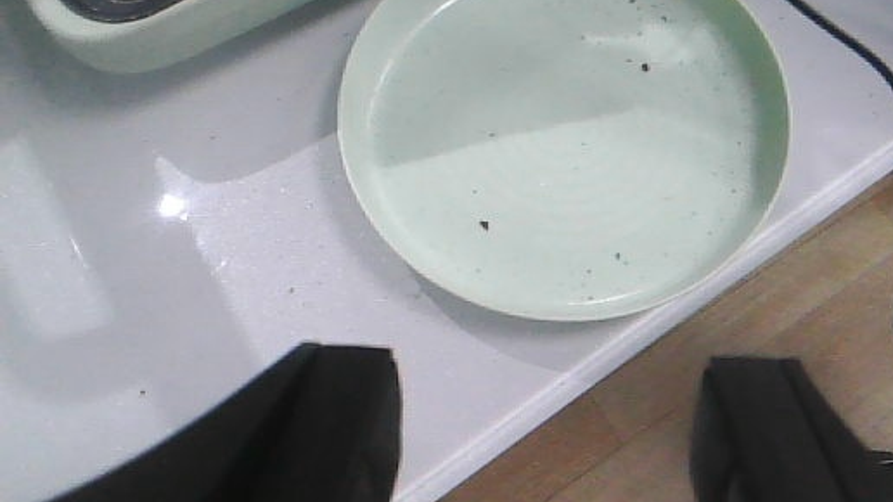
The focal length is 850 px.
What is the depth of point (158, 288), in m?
0.333
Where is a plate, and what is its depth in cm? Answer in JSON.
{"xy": [563, 104], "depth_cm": 36.7}
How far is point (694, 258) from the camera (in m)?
0.339
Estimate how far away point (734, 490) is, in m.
0.094
